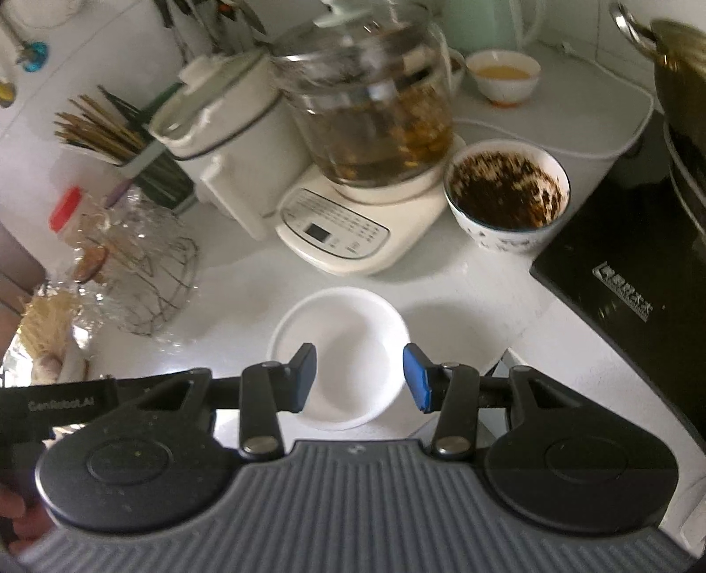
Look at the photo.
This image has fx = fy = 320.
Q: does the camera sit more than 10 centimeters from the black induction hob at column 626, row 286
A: yes
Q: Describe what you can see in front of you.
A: A gripper with blue-tipped fingers is over a white kitchen counter with a white bowl, a clear kettle on an electric base, a bowl of dark food, a white lidded pot and a black hob.
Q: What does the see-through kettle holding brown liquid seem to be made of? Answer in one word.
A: Glass
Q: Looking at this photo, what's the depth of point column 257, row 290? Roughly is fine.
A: ~37 centimeters
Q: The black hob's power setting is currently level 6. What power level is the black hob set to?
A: The black hob is set to level 6.
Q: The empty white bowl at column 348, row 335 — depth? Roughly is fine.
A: ~30 centimeters
